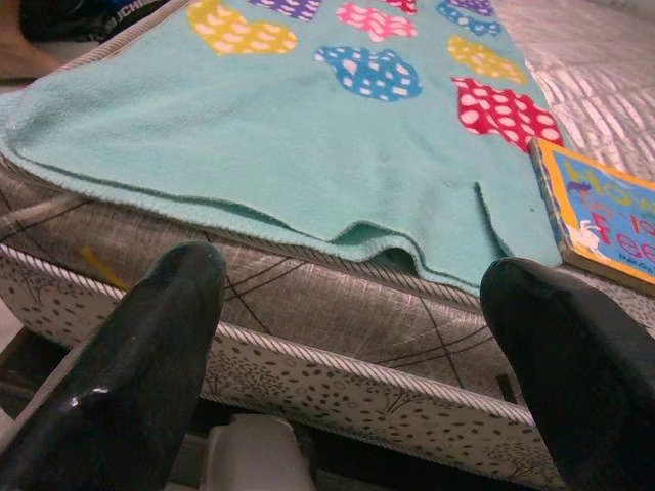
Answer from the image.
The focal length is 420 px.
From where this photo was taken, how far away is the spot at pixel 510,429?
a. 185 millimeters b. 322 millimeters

b

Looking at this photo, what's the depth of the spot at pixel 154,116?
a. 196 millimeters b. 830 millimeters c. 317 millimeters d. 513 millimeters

c

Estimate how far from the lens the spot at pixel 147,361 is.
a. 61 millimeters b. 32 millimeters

a

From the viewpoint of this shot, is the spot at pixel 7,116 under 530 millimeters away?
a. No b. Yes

b

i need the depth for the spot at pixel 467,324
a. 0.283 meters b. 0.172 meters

a

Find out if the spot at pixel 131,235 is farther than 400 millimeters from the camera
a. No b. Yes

a

